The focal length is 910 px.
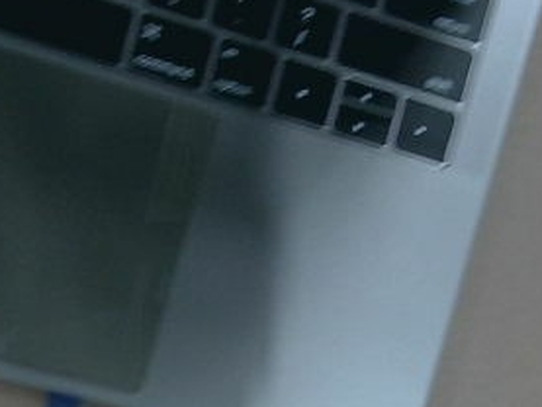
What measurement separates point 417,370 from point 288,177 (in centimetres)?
7.2

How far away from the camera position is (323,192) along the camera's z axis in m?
0.278

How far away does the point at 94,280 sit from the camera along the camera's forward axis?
0.271 m

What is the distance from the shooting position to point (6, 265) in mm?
269

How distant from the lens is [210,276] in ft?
0.901

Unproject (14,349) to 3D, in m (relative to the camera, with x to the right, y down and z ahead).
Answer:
(-0.075, 0.043, 0.269)

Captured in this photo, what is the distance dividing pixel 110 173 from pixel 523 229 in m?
0.130

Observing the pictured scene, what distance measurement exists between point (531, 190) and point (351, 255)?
63mm

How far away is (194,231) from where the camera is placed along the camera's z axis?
0.901 feet

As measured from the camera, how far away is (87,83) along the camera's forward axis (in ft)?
0.898

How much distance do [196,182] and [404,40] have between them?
77 mm

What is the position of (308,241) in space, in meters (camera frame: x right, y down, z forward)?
(0.011, 0.012, 0.277)

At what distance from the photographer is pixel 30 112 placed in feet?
0.892

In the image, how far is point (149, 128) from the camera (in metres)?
0.275

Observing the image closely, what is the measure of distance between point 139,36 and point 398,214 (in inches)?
3.67

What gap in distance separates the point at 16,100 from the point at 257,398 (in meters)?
0.112

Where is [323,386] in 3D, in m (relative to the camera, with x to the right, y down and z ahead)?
(0.016, 0.056, 0.276)

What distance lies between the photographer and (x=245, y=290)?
0.903ft
